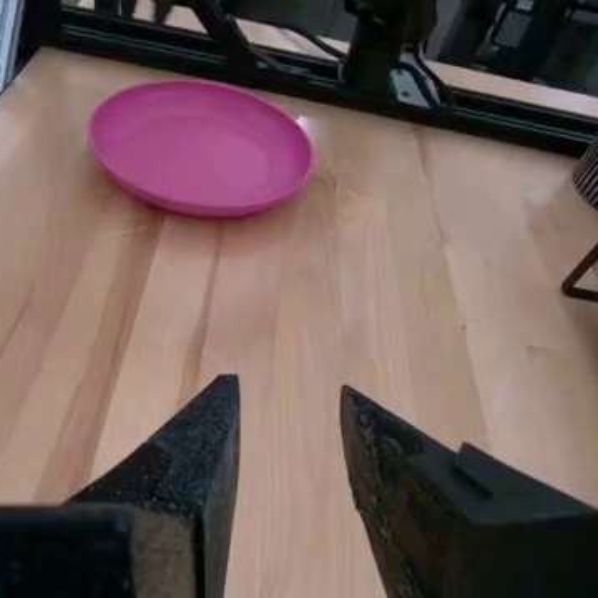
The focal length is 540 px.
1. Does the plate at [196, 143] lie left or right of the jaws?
Left.
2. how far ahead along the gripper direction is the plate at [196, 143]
409 millimetres.
